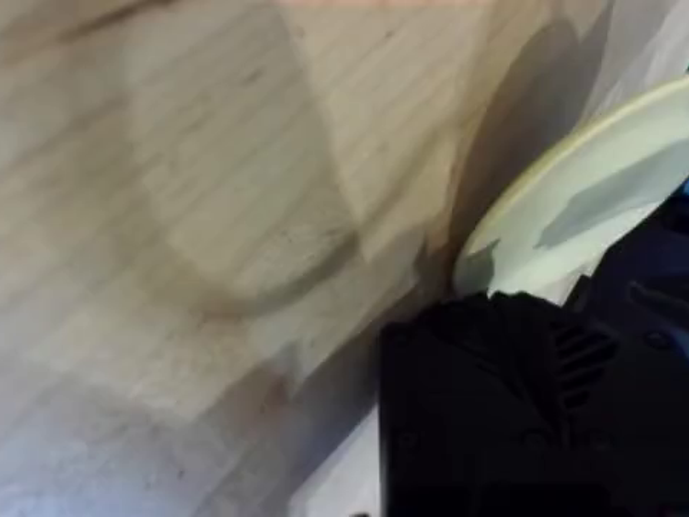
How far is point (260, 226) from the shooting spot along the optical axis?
0.092m

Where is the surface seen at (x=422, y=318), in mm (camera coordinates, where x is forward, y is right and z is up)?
(163, 25, -19)

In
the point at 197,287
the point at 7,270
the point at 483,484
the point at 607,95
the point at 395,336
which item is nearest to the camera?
the point at 7,270

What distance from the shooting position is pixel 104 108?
0.062 m

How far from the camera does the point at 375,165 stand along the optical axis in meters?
0.115

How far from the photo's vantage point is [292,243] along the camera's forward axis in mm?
101

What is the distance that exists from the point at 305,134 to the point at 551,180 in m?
0.100

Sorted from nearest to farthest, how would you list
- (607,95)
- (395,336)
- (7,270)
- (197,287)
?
(7,270)
(197,287)
(395,336)
(607,95)

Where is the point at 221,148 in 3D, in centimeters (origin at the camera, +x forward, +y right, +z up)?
(7.8, -1.8, 1.6)

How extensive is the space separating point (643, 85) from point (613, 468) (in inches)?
13.91

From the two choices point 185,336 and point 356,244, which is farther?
point 356,244

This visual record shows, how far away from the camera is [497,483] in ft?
0.345

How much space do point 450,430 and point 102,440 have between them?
0.079 meters

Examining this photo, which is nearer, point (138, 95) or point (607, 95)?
point (138, 95)

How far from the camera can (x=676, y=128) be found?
16.9 cm

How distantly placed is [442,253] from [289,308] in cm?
7.1

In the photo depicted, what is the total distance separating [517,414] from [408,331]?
0.121ft

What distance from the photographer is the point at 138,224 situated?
72 millimetres

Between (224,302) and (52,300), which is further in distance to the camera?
(224,302)

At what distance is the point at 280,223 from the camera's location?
9.6 cm

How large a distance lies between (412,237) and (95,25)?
10.1 cm

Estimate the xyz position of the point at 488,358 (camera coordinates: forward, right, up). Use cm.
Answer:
(14.8, 4.1, -2.9)

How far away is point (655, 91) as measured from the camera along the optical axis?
0.479 ft
